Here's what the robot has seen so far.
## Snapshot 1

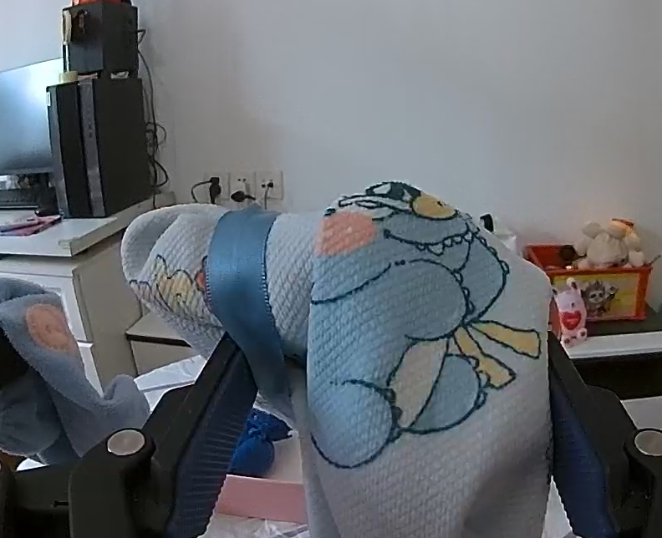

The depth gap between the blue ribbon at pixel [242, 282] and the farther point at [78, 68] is 3.9 feet.
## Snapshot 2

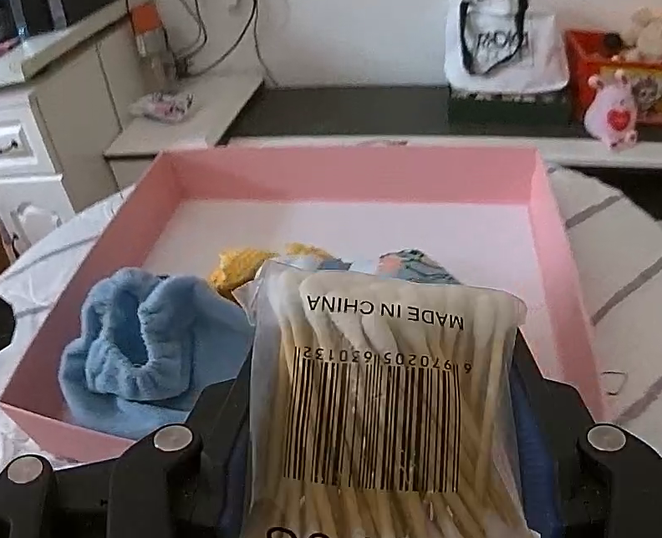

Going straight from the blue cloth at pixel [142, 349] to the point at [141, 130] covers 3.7 feet.
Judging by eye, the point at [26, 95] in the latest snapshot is 3.0 feet from the camera.
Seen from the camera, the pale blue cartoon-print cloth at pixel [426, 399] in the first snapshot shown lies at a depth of 0.3 feet.
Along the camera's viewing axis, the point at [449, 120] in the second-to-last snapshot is 4.7 feet out.
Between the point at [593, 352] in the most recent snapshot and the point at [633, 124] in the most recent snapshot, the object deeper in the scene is the point at [633, 124] in the most recent snapshot.
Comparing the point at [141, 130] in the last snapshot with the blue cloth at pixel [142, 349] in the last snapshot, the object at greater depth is the point at [141, 130] in the last snapshot.
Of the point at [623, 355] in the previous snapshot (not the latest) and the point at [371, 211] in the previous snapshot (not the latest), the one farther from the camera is the point at [623, 355] in the previous snapshot (not the latest).
